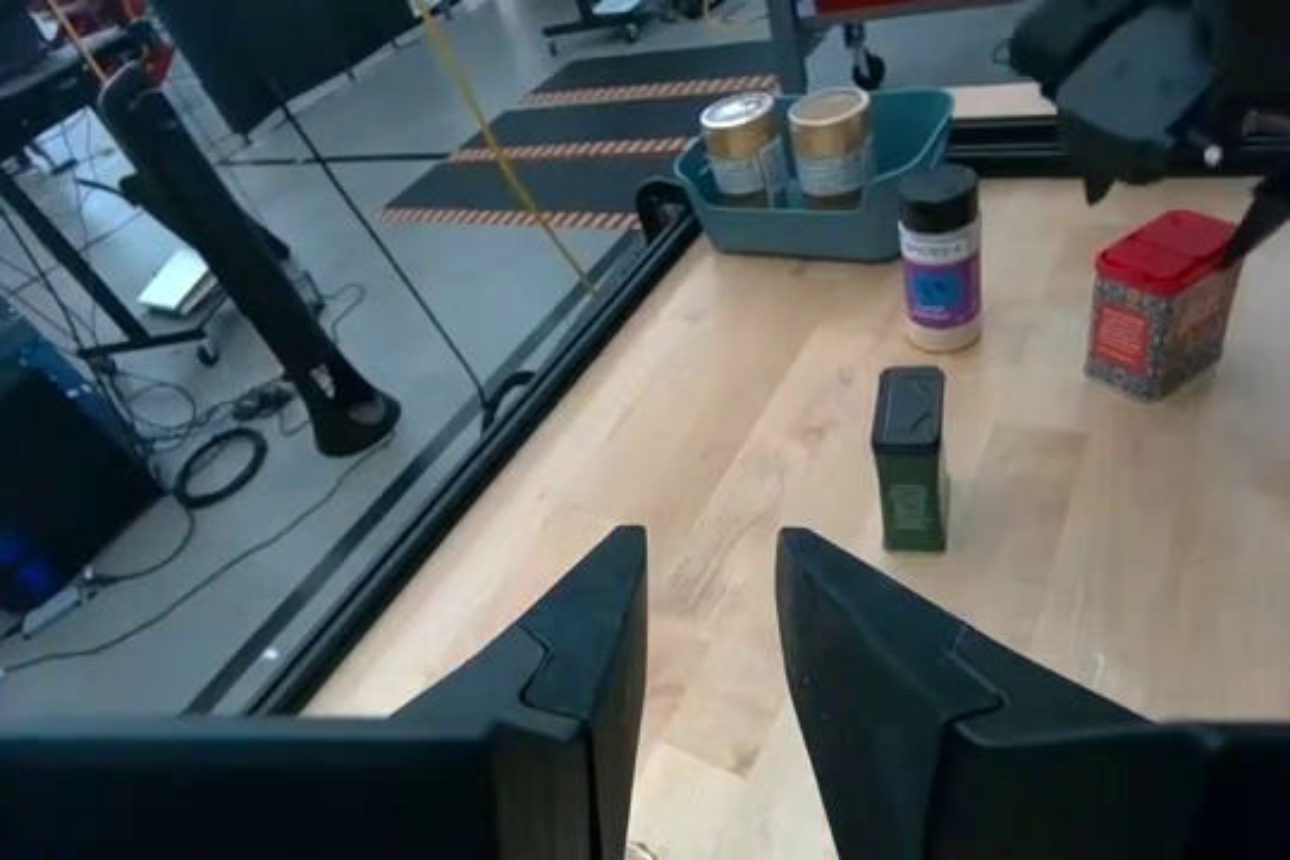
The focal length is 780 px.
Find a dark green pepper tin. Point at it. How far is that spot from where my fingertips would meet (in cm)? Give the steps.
Where the fingertips would meet: pixel (708, 573), depth ~ 11.0 cm
Dark green pepper tin: pixel (913, 455), depth ~ 35.5 cm
Ahead = object depth - fingertip depth = 35.5 - 11.0 = 24.5 cm
Right of the fingertips ~ 11.7 cm
Down from the fingertips ~ -1.1 cm
Straight-line distance = sqrt(ahead**2 + right**2 + down**2) = sqrt(24.5**2 + 11.7**2 + (-1.1)**2) = 27.2 cm
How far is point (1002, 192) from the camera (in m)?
0.62
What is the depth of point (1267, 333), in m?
0.44
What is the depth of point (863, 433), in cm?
47.6
